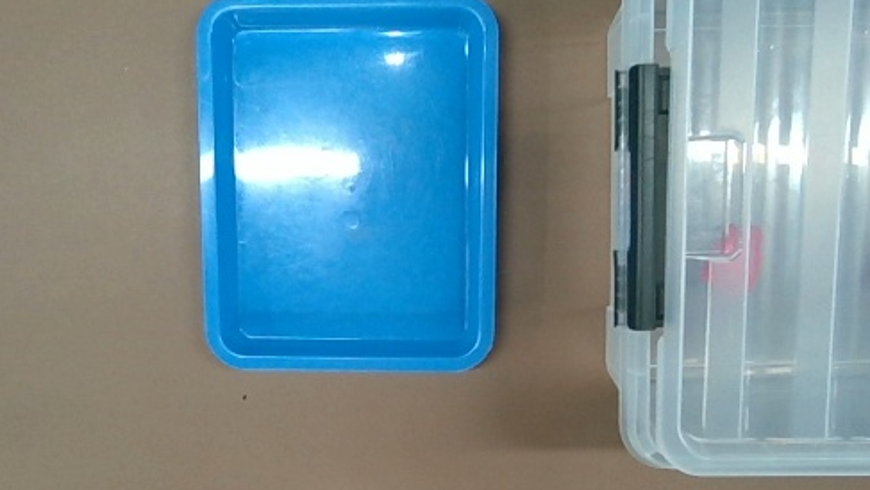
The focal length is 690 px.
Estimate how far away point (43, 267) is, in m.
0.654
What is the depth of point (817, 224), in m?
0.494
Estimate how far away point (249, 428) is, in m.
0.669
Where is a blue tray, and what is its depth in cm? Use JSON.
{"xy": [349, 104], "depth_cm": 62.9}
